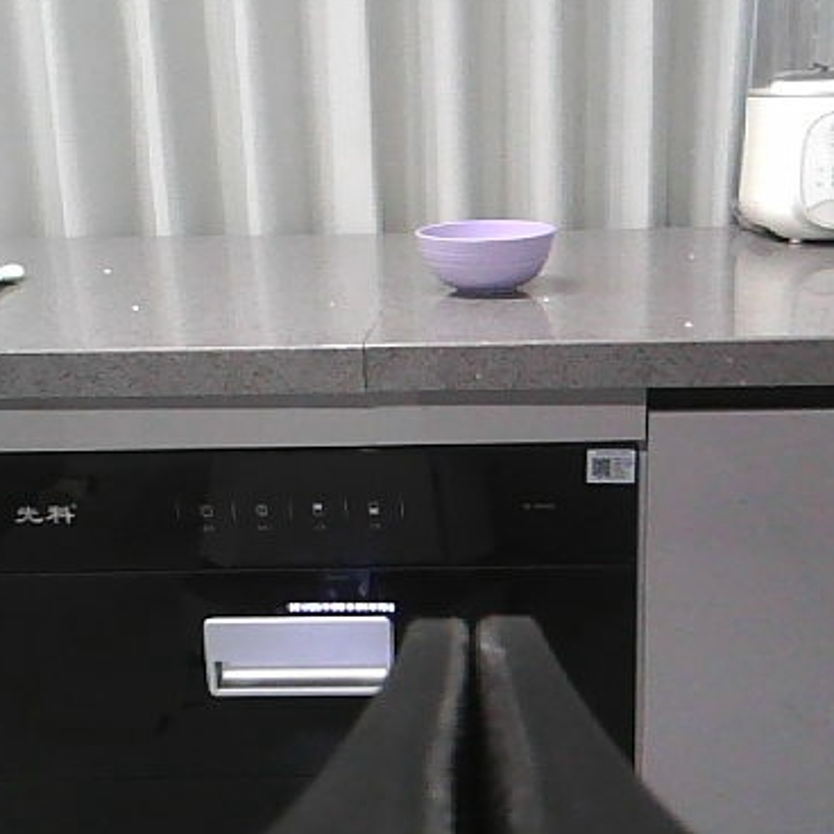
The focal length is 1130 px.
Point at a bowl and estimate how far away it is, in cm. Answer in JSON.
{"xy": [479, 257], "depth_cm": 103.2}
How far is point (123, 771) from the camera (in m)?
0.99
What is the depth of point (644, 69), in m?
1.44
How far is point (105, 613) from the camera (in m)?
0.95
